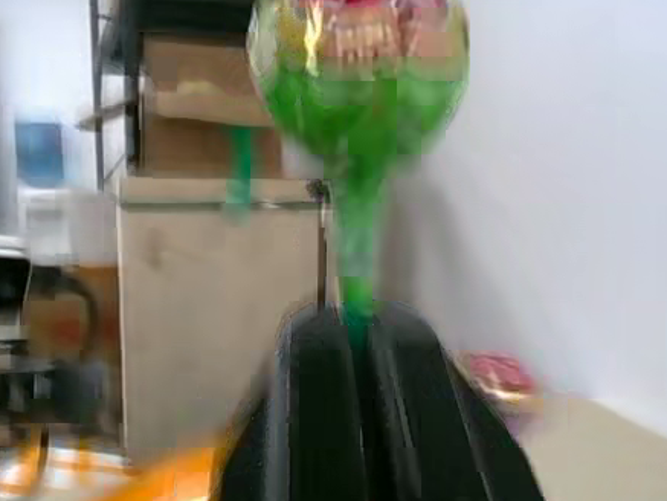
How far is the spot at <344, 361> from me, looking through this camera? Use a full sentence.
From the viewpoint of this photo, the spot at <344, 361> is 73 mm away.
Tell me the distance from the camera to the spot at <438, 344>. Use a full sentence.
The image puts the spot at <438, 344> at a depth of 77 mm.
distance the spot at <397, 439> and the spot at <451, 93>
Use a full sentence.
Going straight from the spot at <397, 439> to the spot at <451, 93> covers 61 mm.
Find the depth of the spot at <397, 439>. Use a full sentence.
The spot at <397, 439> appears at a camera distance of 63 mm.
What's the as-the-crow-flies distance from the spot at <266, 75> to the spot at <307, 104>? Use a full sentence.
The 3D distance between the spot at <266, 75> and the spot at <307, 104> comes to 11 mm.
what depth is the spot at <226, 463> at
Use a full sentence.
The camera depth at the spot at <226, 463> is 65 mm.
